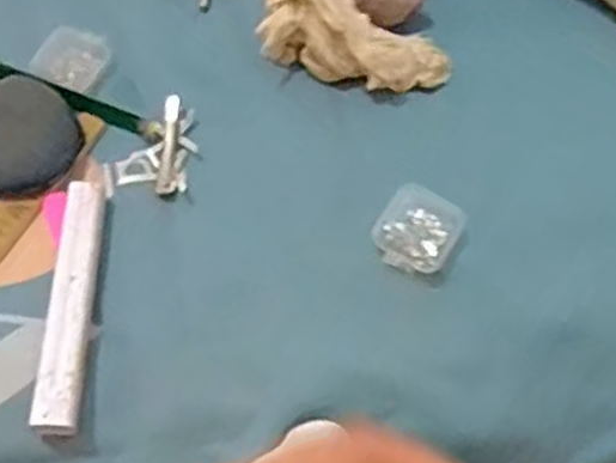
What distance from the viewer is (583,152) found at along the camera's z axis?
1.279 ft

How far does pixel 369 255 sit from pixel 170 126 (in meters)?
0.12

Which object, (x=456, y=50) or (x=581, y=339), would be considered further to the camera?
(x=456, y=50)

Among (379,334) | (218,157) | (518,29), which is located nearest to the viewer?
(379,334)

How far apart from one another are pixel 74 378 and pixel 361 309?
0.13 meters

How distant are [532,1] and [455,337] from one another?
213mm

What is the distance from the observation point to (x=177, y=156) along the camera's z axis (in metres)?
0.40

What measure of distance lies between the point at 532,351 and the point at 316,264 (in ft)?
0.35

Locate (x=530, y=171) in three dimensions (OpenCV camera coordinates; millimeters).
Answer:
(108, -29, 385)

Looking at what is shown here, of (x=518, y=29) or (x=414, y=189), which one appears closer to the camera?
(x=414, y=189)

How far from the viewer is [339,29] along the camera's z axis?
394 mm

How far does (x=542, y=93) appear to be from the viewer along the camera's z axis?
0.41 metres

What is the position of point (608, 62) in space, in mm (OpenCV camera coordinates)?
(159, -90, 420)

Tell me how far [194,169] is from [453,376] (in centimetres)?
15.8

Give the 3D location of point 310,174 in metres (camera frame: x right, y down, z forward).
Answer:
(0.001, -0.028, 0.387)

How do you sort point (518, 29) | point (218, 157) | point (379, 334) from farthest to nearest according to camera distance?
point (518, 29) → point (218, 157) → point (379, 334)

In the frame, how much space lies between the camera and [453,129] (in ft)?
1.30

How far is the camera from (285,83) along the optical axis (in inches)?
16.52

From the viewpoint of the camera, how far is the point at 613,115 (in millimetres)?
400

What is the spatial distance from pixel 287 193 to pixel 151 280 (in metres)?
0.07

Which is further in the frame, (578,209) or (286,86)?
(286,86)

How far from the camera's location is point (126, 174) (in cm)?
38.8

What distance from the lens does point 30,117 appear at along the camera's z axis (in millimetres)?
388
